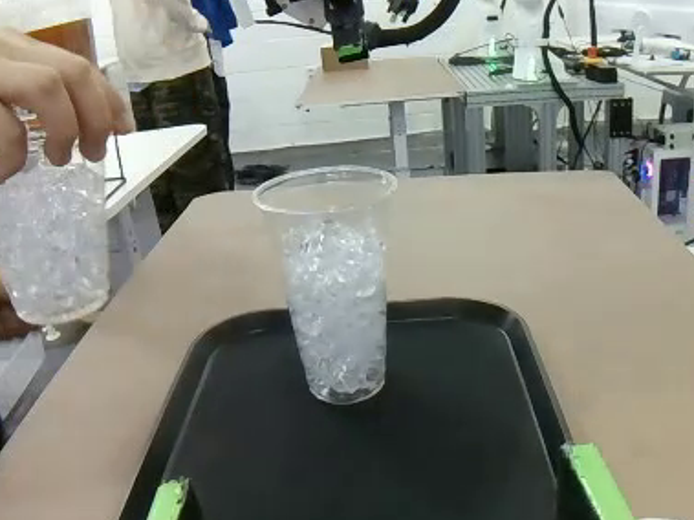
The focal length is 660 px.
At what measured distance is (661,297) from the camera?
54.2cm

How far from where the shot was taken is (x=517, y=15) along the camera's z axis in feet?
7.425

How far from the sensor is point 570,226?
70.6 centimetres

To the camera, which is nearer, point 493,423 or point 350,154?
point 493,423

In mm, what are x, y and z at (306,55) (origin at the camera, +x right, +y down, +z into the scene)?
(-250, -1240, 3908)

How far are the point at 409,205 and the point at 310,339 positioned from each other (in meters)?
0.394

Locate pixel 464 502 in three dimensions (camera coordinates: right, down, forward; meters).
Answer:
(0.066, 0.138, 0.357)

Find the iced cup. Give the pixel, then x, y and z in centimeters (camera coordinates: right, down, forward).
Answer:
(336, 286), at (-0.7, 1.6, 41.0)

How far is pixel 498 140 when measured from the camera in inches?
112.29

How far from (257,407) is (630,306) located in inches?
12.73

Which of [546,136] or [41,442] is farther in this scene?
[546,136]

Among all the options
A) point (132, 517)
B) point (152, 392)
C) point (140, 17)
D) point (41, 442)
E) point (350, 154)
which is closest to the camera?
point (132, 517)

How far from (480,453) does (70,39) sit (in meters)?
0.778

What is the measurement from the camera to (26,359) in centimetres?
139.9

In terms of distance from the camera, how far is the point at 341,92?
241.2cm

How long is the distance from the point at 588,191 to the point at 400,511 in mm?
572

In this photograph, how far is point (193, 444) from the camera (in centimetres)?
43.0

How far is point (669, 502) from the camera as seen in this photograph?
0.331 meters
